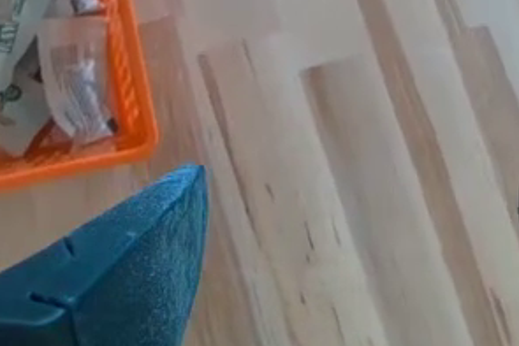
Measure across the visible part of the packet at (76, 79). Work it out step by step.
Physical size ≈ 2.7 cm
Edge pixels: (43, 83), (106, 76)
Apparent size = √((106 − 43)² + (83 − 76)²) = 63 px
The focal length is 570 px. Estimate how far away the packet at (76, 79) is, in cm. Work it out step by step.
Depth = focal length × physical size / apparent size = 570 × 2.7 / 63 = 24.4 cm
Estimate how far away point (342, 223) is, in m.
0.288
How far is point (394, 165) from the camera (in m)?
0.300
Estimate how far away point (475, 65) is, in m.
0.320
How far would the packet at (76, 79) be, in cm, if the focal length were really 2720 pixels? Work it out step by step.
Depth = focal length × physical size / apparent size = 2720 × 2.7 / 63 = 116.6 cm
